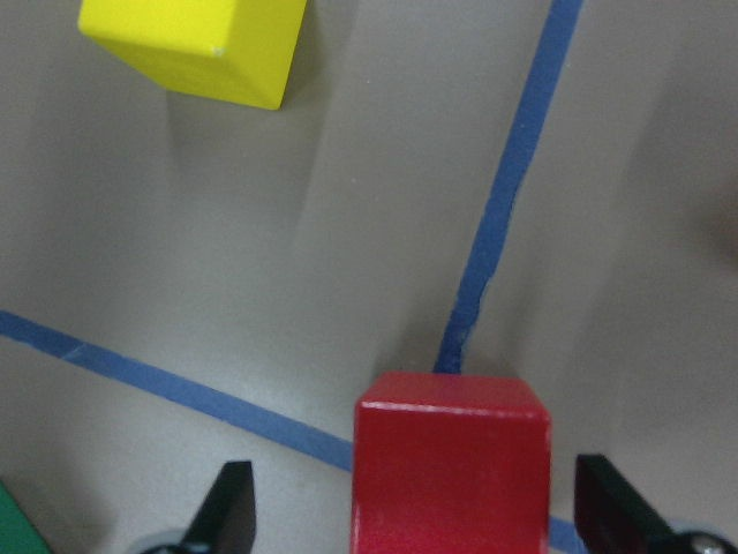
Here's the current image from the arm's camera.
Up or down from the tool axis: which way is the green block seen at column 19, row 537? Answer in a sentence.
In the gripper frame, the vertical direction toward the green block seen at column 19, row 537 is down.

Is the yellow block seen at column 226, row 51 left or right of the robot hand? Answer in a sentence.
For alignment with the yellow block seen at column 226, row 51, the direction of travel is left.

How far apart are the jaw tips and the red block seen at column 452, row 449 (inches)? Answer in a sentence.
The red block seen at column 452, row 449 lies roughly 1.2 in from the fingertips.

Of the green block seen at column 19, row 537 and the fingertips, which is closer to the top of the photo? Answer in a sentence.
The fingertips are closer to the top edge than the green block seen at column 19, row 537.

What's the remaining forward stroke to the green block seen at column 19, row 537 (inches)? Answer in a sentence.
Projected onto the approach axis, the distance from the fingertips to the green block seen at column 19, row 537 comes to 1.4 in.

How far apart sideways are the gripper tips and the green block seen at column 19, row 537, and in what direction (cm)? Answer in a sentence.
Laterally, the green block seen at column 19, row 537 lies away from the gripper tips by 14.6 cm left.

